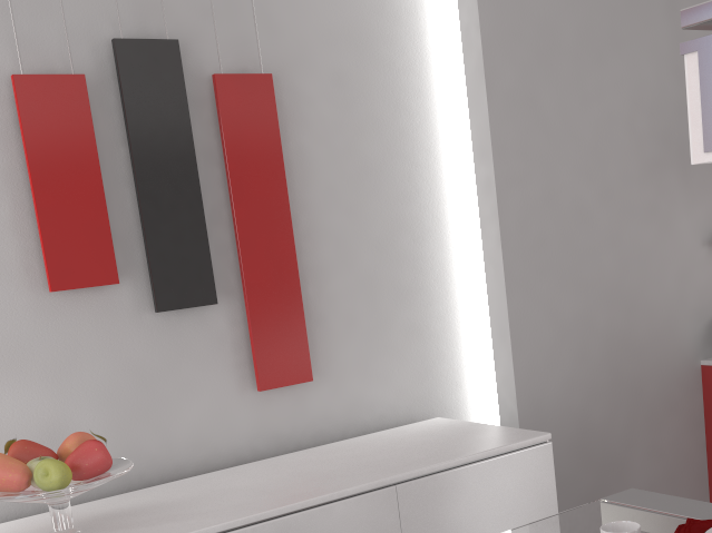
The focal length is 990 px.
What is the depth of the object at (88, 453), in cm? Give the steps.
Endpoints: (74, 433), (96, 477)
Actual span ≈ 12.7 cm
Span in the image = sqrt((96 - 74)^2 + (477 - 433)^2) = 49 px
Depth = focal length * actual span / span in the image = 990 * 12.7 / 49 = 256.6 cm
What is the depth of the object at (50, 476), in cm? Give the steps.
Endpoints: (33, 474), (71, 474)
Actual span ≈ 9.6 cm
Span in the image = 71 - 33 = 38 px
Depth = focal length * actual span / span in the image = 990 * 9.6 / 38 = 250.1 cm
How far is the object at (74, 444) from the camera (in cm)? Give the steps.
Endpoints: (58, 458), (93, 435)
Actual span ≈ 11.4 cm
Span in the image = sqrt((93 - 58)^2 + (458 - 435)^2) = 42 px
Depth = focal length * actual span / span in the image = 990 * 11.4 / 42 = 268.7 cm
